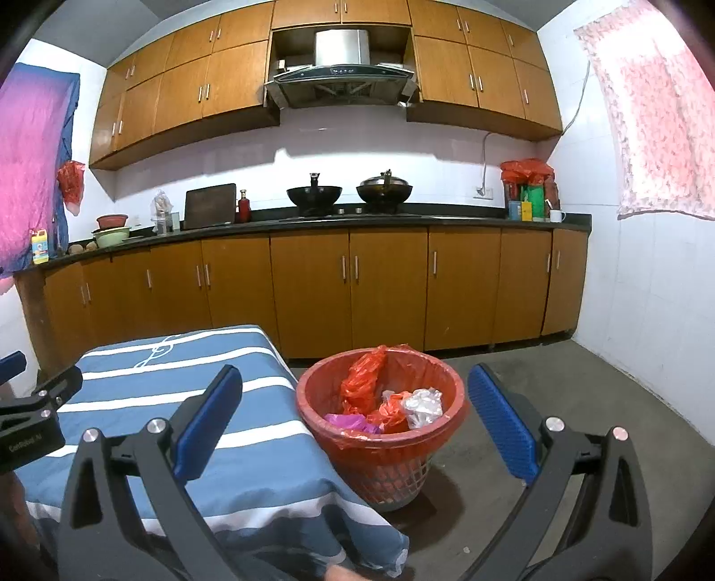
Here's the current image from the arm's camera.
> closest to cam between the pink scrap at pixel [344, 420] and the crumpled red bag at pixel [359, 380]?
the pink scrap
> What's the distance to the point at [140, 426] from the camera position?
28 cm
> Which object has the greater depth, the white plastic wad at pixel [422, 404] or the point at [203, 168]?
the point at [203, 168]
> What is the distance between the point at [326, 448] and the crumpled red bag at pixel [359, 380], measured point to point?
18 cm
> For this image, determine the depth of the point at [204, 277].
126 cm
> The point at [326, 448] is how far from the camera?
33 cm
